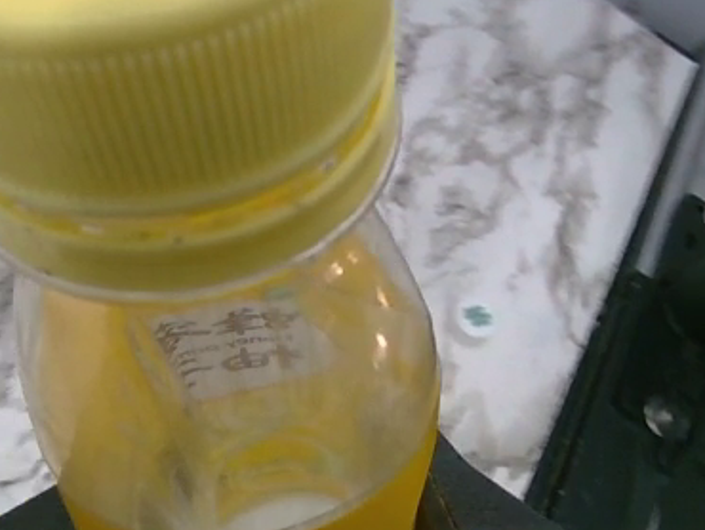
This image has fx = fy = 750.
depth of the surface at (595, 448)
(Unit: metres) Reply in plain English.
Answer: Close to 0.466 metres.
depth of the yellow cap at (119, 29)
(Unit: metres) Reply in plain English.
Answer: Close to 0.042 metres.
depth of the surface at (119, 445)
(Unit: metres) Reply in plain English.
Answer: Close to 0.072 metres.
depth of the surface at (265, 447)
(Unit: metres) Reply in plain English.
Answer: Close to 0.073 metres.
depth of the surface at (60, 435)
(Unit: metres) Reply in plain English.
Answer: Close to 0.074 metres.
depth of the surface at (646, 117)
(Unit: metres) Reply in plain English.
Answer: Close to 0.620 metres.
